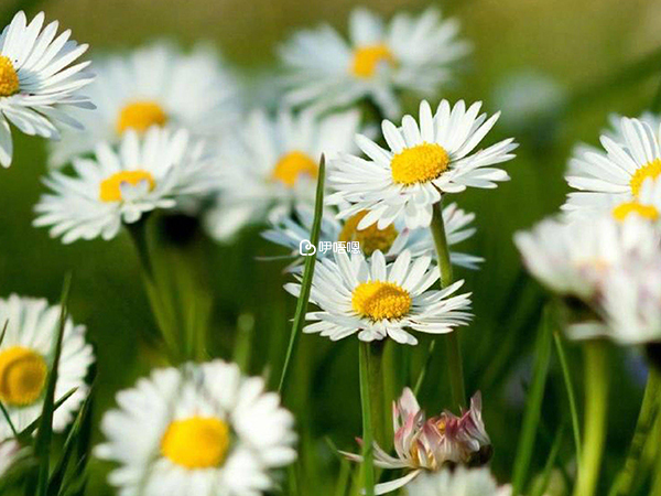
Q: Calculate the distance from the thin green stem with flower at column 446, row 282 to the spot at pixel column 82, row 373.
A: 4.7 cm.
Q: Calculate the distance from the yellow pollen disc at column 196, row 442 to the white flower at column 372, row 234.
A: 6.0 cm.
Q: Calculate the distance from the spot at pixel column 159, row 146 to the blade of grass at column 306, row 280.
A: 7.1 cm.
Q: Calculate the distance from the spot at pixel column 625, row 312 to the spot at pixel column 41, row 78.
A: 8.1 cm.
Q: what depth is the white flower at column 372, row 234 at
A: 23.9 cm.
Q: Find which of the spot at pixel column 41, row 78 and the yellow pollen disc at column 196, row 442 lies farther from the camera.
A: The spot at pixel column 41, row 78.
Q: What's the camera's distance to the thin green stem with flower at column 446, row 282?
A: 21.3 cm.
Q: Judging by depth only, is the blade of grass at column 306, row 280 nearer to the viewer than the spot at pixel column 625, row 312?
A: No.
